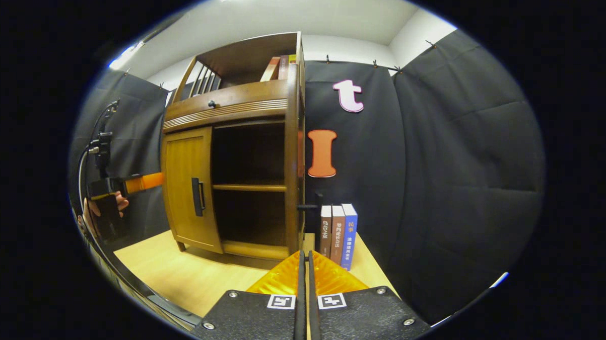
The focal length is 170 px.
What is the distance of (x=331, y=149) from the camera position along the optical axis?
91.4 cm

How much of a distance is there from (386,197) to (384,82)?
3.000ft

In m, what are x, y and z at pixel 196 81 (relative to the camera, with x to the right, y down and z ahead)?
(-0.571, -0.556, 0.601)

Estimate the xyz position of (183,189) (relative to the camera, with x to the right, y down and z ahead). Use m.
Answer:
(-0.448, 0.077, 0.476)

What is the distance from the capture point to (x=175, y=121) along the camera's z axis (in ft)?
1.507

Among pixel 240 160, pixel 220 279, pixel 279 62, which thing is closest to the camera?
pixel 220 279

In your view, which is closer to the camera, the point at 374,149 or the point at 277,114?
the point at 277,114

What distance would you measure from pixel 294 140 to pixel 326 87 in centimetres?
73.6

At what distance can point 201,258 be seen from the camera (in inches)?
20.02

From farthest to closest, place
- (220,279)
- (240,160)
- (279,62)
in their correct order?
(240,160) → (279,62) → (220,279)

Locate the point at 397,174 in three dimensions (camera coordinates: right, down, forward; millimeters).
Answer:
(585, 28, 877)

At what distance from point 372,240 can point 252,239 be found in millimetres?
751

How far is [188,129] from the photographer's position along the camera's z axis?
18.38 inches

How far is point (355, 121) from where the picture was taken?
2.975 ft

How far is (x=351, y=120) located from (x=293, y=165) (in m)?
0.659

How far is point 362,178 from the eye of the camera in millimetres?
901

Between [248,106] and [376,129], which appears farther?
[376,129]

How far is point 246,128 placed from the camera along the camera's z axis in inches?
20.94

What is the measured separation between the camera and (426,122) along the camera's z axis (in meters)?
0.734

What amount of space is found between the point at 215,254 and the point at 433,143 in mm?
1353

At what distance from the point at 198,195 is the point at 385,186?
3.137 feet

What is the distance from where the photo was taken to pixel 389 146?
885 mm

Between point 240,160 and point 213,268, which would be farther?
point 240,160
